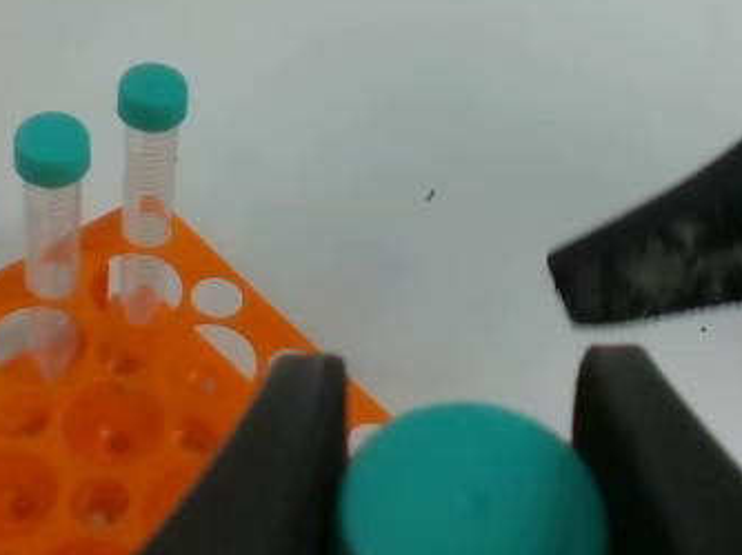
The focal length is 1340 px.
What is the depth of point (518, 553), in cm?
10.1
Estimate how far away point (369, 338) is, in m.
0.46
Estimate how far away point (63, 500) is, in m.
0.36
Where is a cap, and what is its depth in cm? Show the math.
Pixel: (469, 527)
Opposite edges: (338, 523), (605, 523)
Apparent span = 605 - 338 = 267 px
True span ≈ 2.1 cm
Distance from the camera = focal length · true span / apparent span = 1340 · 2.1 / 267 = 10.5 cm
